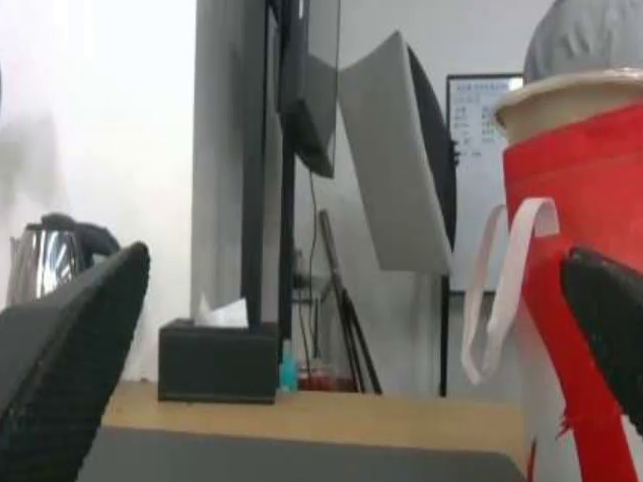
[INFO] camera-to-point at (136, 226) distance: 96.3 centimetres.
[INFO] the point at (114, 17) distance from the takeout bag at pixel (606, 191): 92.0 centimetres.
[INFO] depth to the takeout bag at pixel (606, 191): 35.5 centimetres.
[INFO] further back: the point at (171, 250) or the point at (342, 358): The point at (342, 358).
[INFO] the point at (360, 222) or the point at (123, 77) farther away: The point at (360, 222).
